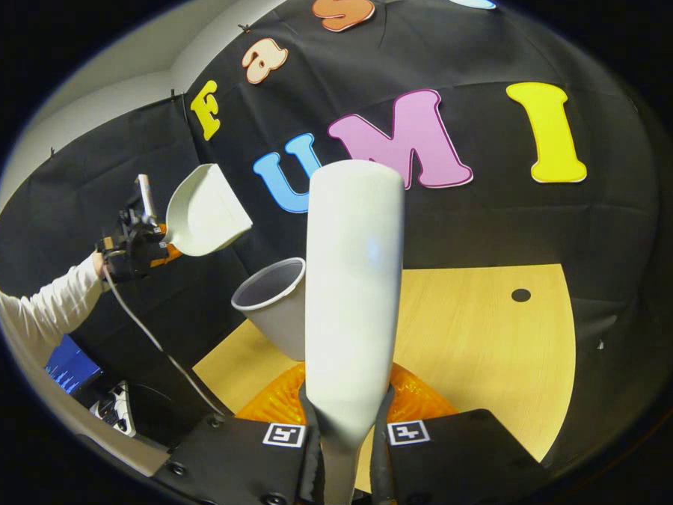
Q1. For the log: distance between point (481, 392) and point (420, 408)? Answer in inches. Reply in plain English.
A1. The actual distance between point (481, 392) and point (420, 408) is close to 14.8 in.

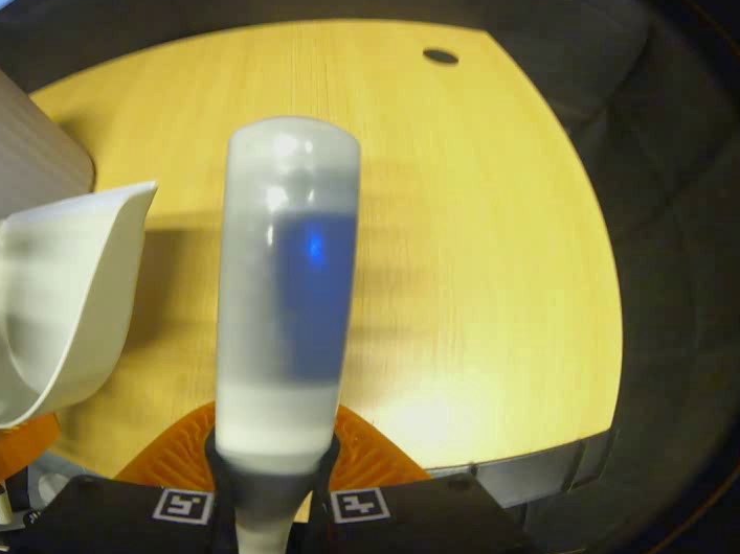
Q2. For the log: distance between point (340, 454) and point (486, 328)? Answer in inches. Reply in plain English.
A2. The actual distance between point (340, 454) and point (486, 328) is close to 7.8 in.

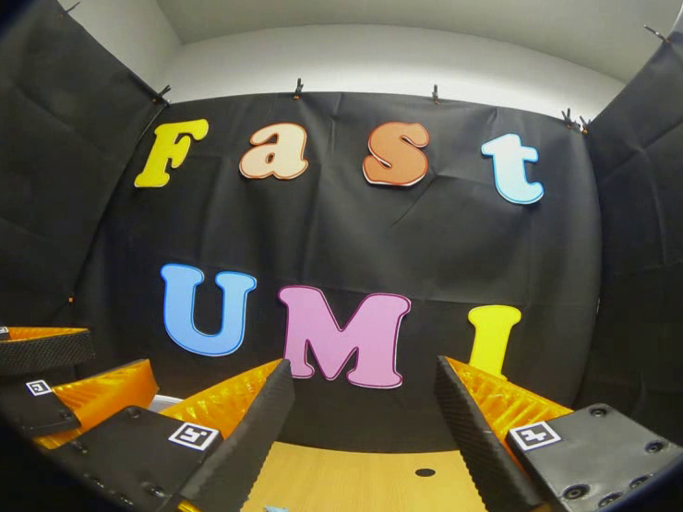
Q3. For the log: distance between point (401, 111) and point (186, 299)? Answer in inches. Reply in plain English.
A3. The actual distance between point (401, 111) and point (186, 299) is close to 41.5 in.

